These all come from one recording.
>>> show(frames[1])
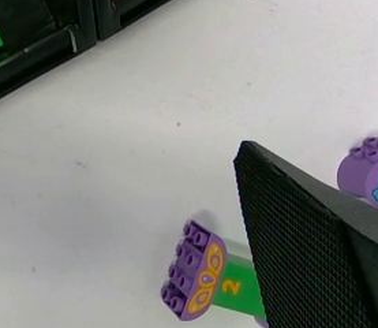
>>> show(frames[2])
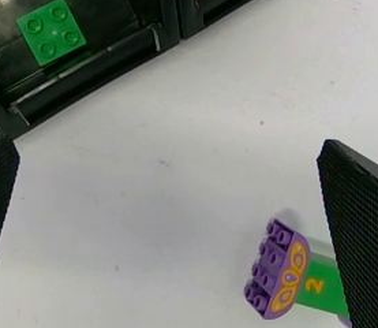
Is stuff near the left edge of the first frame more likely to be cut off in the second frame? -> no
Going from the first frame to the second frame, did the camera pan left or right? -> left
